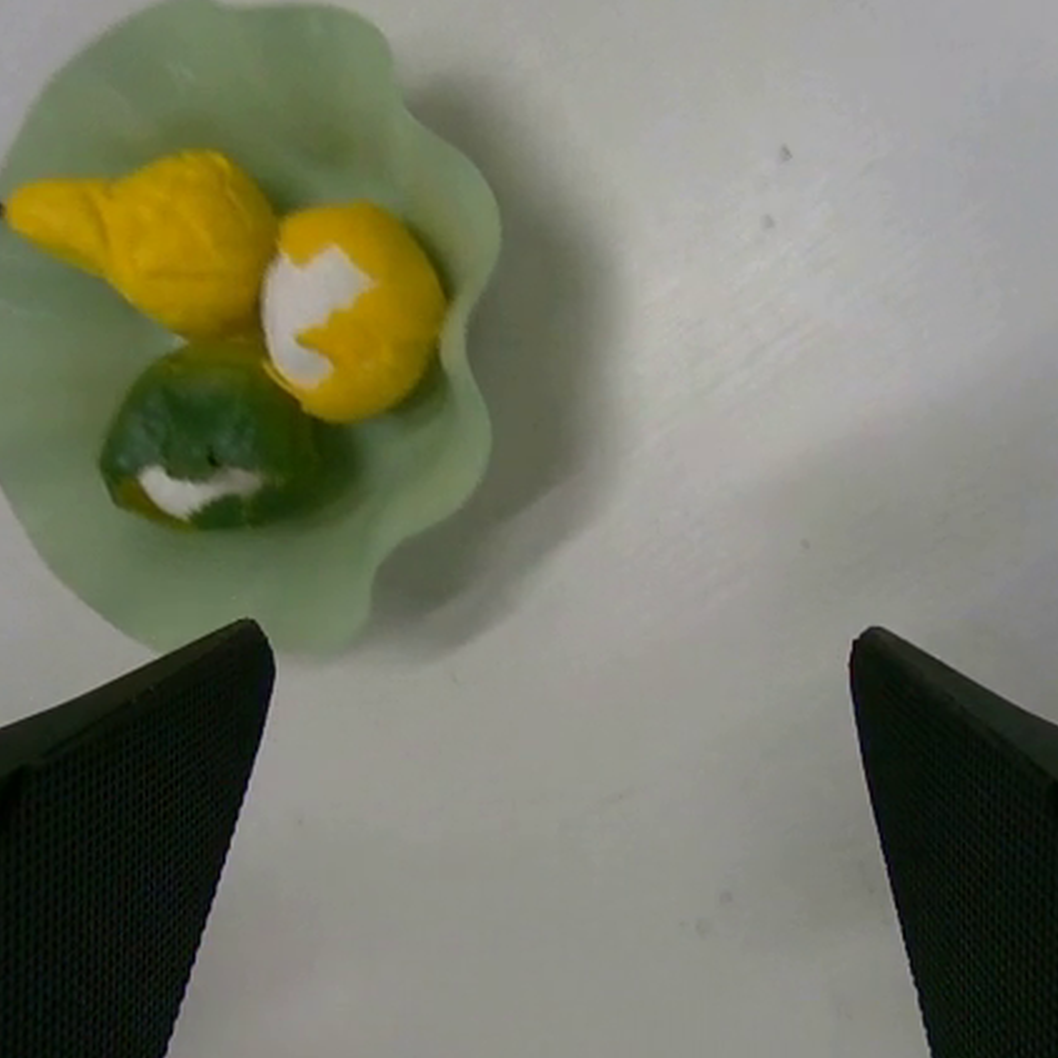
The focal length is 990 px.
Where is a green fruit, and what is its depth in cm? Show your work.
Location: (211, 450)
Endpoints: (141, 377), (271, 519)
Size in pixels = sqrt((271 - 141)^2 + (519 - 377)^2) = 193 px
Actual size: about 6.7 cm
Distance = focal length * actual size / size in pixels = 990 * 6.7 / 193 = 34.4 cm
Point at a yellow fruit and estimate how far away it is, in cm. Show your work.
Location: (352, 304)
Endpoints: (340, 207), (368, 418)
Size in pixels = sqrt((368 - 340)^2 + (418 - 207)^2) = 213 px
Actual size: about 7.0 cm
Distance = focal length * actual size / size in pixels = 990 * 7.0 / 213 = 32.5 cm
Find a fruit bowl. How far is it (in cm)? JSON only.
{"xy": [279, 86], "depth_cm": 33.7}
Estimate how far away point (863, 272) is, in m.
0.311
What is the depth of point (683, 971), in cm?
35.7
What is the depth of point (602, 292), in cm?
34.3
